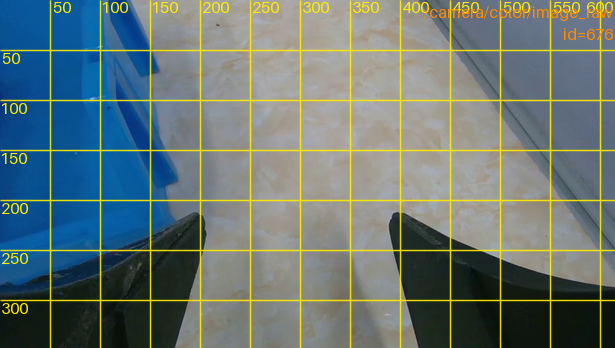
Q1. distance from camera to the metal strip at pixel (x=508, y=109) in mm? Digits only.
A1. 294

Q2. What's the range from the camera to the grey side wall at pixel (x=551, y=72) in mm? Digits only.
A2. 304

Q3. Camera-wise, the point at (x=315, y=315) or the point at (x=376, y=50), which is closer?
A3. point at (x=315, y=315)

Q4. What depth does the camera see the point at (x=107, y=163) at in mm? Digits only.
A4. 249

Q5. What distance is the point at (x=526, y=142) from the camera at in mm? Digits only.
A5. 271

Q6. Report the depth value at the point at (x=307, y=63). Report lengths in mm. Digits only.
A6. 321

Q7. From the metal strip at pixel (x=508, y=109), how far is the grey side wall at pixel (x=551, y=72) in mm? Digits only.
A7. 63

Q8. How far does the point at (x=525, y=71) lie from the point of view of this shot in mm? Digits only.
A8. 331

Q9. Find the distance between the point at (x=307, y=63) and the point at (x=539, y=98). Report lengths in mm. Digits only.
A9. 238

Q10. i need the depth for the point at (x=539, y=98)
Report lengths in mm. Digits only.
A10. 315

